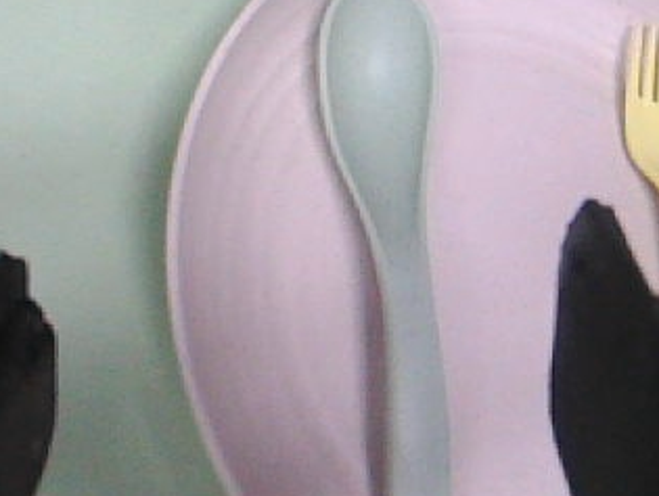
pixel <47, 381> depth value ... 11.0 cm.
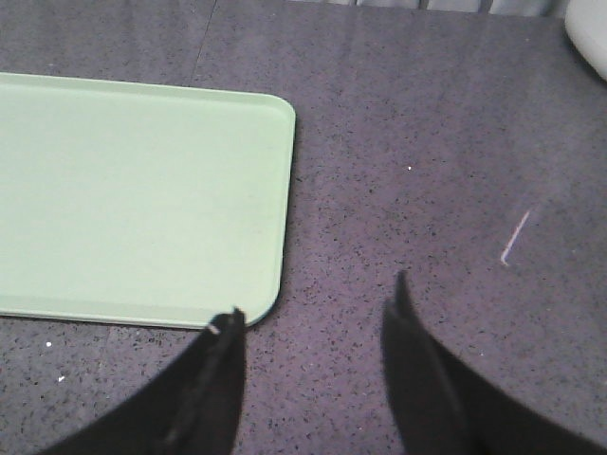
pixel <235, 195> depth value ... 39.7 cm.
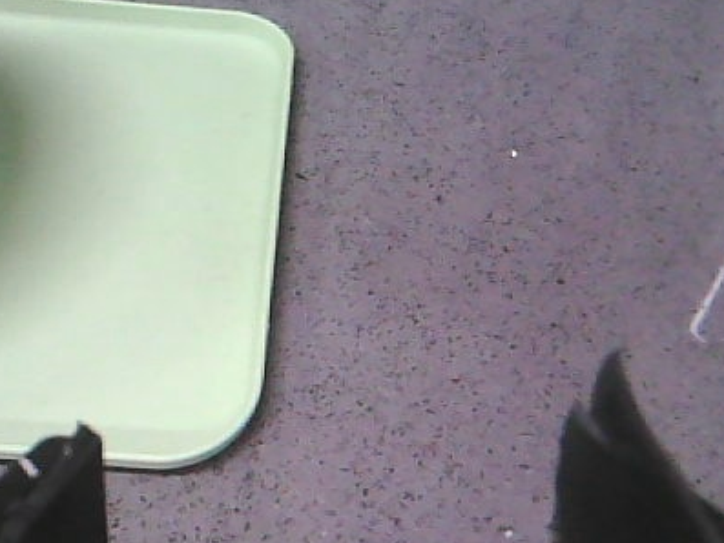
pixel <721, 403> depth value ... 35.8 cm.
